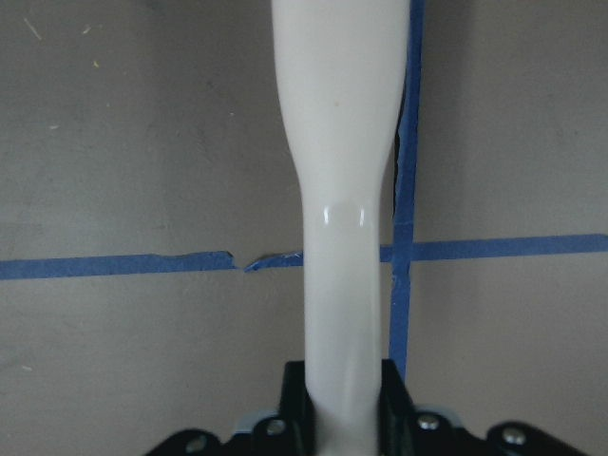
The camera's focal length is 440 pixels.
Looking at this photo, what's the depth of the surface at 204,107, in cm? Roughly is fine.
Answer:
19 cm.
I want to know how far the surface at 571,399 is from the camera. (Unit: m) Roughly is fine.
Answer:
0.25 m.
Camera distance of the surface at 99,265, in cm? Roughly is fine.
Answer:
21 cm.
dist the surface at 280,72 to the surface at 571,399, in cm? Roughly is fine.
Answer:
25 cm.
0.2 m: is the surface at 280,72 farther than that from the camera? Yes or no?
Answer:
No.
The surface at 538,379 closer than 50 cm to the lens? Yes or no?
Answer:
Yes.
